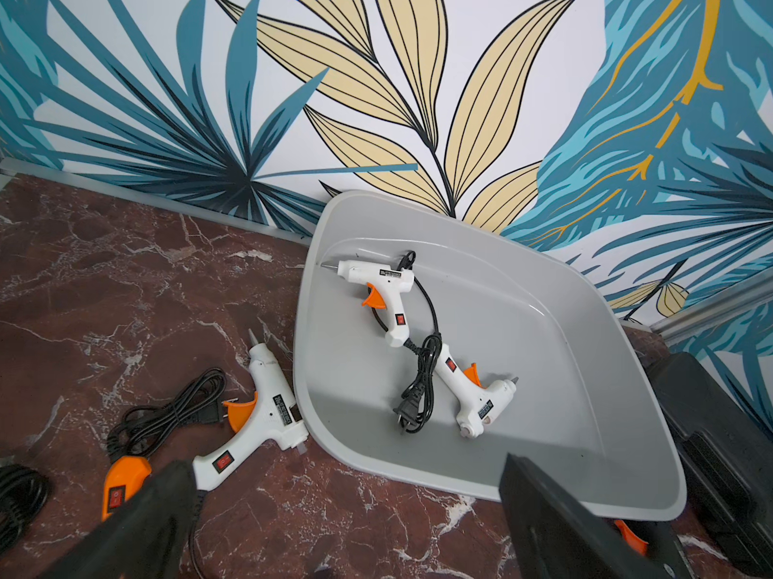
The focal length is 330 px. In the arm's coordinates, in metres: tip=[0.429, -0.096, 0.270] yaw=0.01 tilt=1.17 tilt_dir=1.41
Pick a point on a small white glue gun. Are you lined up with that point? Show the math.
Small white glue gun: at (389, 282)
Where the gripper would land if lowered vertically: (239, 529)
Gap right in the image: about 0.136 m
Gap up in the image: about 0.250 m
Image right, in the arm's axes = (cos(yaw), sin(yaw)) = (cos(0.01), sin(0.01)) = (1.000, 0.010)
Image up, in the arm's axes = (-sin(yaw), cos(yaw)) = (-0.010, 1.000)
Move = gap right * image right + gap up * image up = 0.136 * (1.000, 0.010) + 0.250 * (-0.010, 1.000) = (0.134, 0.251) m
Target = tip + move = (0.429, -0.096) + (0.134, 0.251) = (0.563, 0.155) m
Length of the move = sqrt(0.134^2 + 0.251^2) = 0.285 m
Lined up (within 0.02 m)? 0.285 >= 0.02, so no
